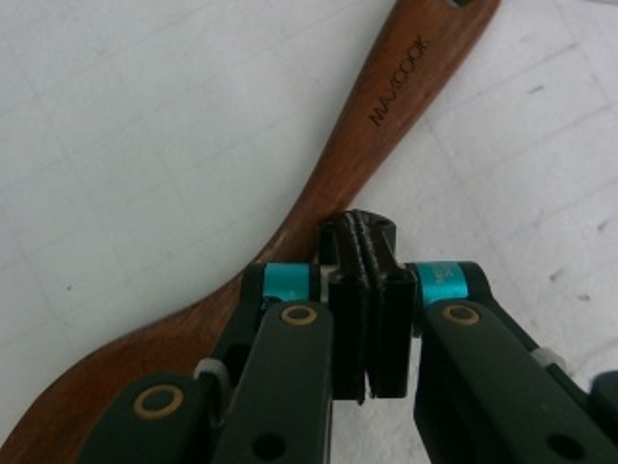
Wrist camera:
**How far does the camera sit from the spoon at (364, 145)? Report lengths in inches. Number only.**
3.8

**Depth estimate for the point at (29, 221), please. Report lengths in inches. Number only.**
4.5

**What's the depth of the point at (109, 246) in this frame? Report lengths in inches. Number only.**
4.5

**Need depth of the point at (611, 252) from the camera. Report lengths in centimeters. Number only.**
11.2

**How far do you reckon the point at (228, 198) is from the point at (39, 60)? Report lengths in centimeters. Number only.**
6.6

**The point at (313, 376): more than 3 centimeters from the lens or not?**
Yes

